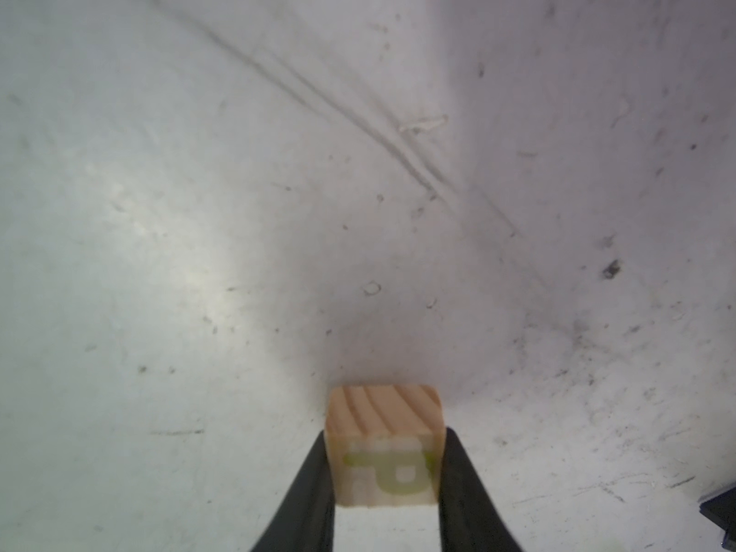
Q1. Would you say point column 495, row 290 lies more than 100 millimetres from where the camera is? True or false?
A1. false

Q2. Using depth, how far is point column 444, row 334 from point column 655, row 487? Answer in mm. No need to be exact.
A2. 193

Q3. I want to know how far point column 653, row 460 is from the camera. Answer in mm. No need to be exact.
A3. 153

Q4. Let me know the depth of point column 655, row 487. Answer in mm. No need to be exact.
A4. 170

Q5. Range to point column 324, row 244? Answer in mm. No need to be exact.
A5. 71

Q6. What depth would a depth sensor at the camera report for point column 730, row 467? Answer in mm. No need to be exact.
A6. 175

Q7. I'd like the distance from the camera to point column 444, row 334. Answer in mm. No need to be exact.
A7. 89

Q8. Tell me how far into the scene point column 658, row 77 sits, measured from the camera. Answer in mm. No need to be exact.
A8. 64

